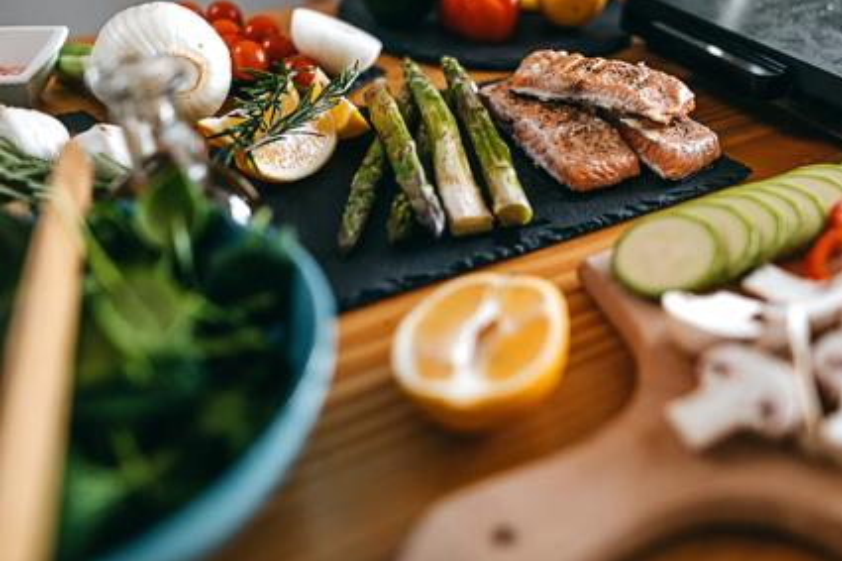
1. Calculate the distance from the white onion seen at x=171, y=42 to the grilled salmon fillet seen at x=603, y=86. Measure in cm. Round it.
In the real scene, the white onion seen at x=171, y=42 and the grilled salmon fillet seen at x=603, y=86 are separated by 26 cm, point to point.
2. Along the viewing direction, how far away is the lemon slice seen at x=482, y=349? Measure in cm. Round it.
Measured from the camera, the lemon slice seen at x=482, y=349 is 48 cm away.
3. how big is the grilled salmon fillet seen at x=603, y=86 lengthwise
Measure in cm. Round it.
The span of the grilled salmon fillet seen at x=603, y=86 along its longest direction is 11 cm.
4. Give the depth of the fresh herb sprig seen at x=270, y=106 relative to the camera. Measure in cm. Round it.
Looking through the camera, the fresh herb sprig seen at x=270, y=106 is about 64 cm away.
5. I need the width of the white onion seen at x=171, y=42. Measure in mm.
The estimated width of the white onion seen at x=171, y=42 is 81 mm.
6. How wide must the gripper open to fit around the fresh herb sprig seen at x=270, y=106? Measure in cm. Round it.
The breadth of the fresh herb sprig seen at x=270, y=106 is about 4 cm.
